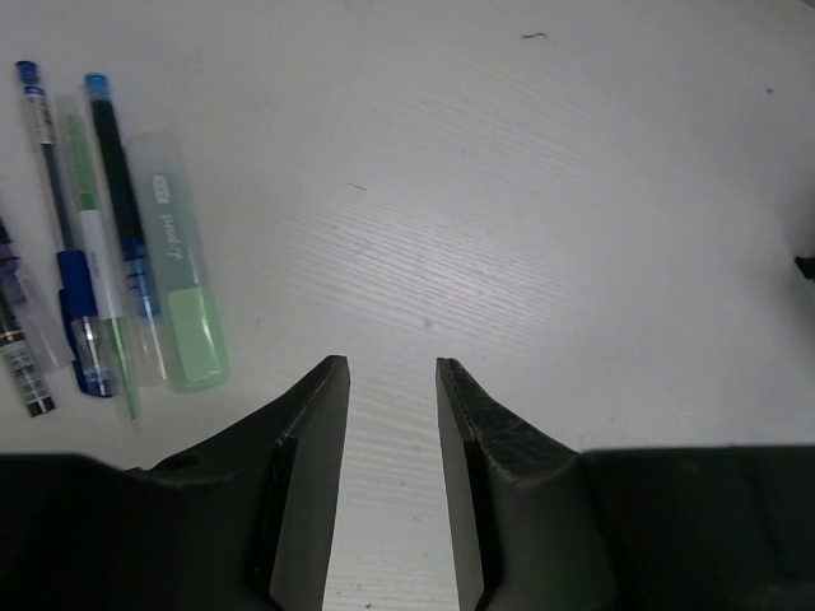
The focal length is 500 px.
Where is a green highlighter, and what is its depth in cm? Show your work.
Position in the image: (199, 362)
Endpoints: (154, 133), (202, 389)
Span in pixels = sqrt((202 - 154)^2 + (389 - 133)^2) = 260 px
Physical span: about 12.3 cm
Distance = focal length * physical span / span in pixels = 500 * 12.3 / 260 = 23.7 cm
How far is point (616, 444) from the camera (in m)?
0.31
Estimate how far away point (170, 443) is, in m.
0.23
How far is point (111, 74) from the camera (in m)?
0.23
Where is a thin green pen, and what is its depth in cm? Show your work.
Position in the image: (78, 164)
Endpoints: (64, 97), (138, 413)
Span in pixels = sqrt((138 - 64)^2 + (413 - 97)^2) = 325 px
Physical span: about 14.7 cm
Distance = focal length * physical span / span in pixels = 500 * 14.7 / 325 = 22.6 cm
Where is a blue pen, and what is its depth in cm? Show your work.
Position in the image: (78, 302)
Endpoints: (28, 61), (96, 395)
Span in pixels = sqrt((96 - 28)^2 + (395 - 61)^2) = 341 px
Physical span: about 14.9 cm
Distance = focal length * physical span / span in pixels = 500 * 14.9 / 341 = 21.8 cm
